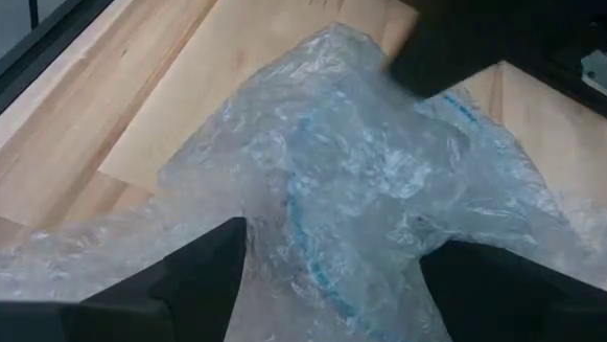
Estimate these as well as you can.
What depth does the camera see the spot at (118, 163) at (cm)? 17.7
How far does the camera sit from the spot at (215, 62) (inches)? 8.9
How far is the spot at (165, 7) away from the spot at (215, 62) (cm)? 5.4
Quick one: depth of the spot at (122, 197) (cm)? 17.1
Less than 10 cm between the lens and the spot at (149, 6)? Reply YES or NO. NO.
